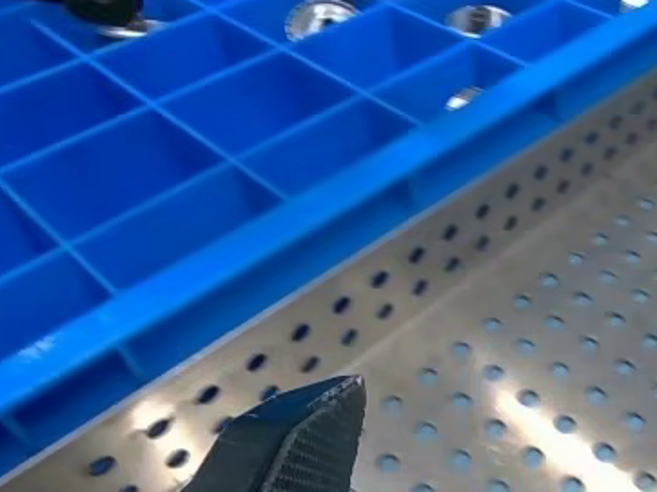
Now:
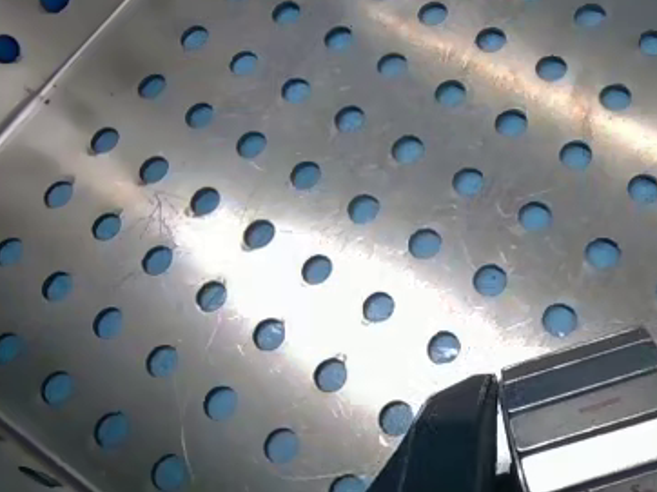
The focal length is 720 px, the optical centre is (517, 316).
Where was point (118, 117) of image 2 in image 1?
out of view
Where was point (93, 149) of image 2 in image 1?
out of view
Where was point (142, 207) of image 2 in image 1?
out of view
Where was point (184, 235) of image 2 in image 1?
out of view
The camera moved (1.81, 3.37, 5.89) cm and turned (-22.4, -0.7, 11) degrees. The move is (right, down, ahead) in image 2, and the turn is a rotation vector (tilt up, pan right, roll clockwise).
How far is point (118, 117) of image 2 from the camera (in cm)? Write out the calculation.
Match in image 1: out of view, so can't triangulate
Estimated depth: about 16.1 cm
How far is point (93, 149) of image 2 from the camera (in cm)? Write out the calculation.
Match in image 1: out of view, so can't triangulate
Estimated depth: about 15.9 cm
